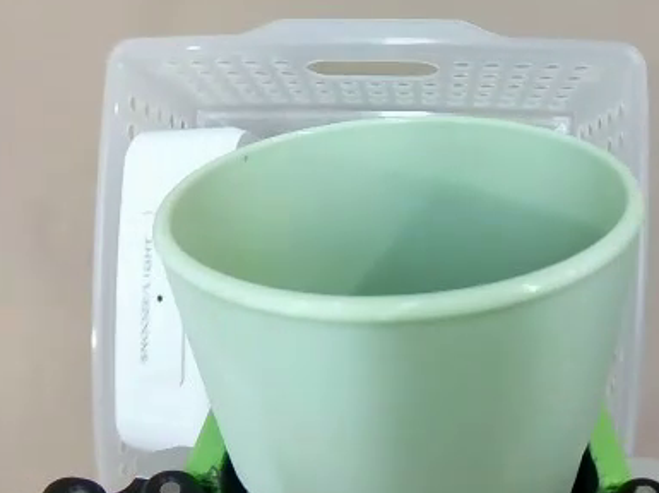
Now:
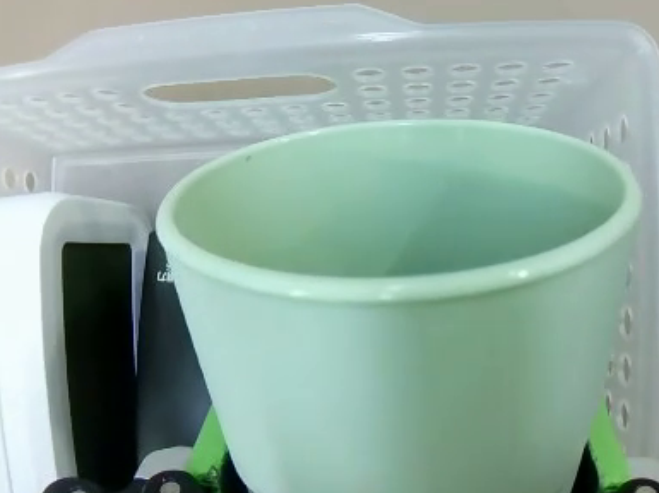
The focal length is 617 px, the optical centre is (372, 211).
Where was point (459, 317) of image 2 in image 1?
moved
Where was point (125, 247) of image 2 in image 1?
hidden
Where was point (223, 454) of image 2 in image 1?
on the gripper
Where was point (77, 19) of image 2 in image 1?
[215, 6]
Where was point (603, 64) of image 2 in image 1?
[609, 69]
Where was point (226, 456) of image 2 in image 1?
on the gripper
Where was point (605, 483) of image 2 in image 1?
on the gripper
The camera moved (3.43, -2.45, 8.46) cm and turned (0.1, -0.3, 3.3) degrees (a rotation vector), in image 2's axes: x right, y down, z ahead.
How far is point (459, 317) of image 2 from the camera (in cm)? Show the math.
Match in image 1: it moved, so can't triangulate
Estimated depth: about 6.8 cm
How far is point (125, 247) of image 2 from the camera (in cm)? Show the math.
Match in image 1: hidden, so can't triangulate
Estimated depth: about 18.7 cm
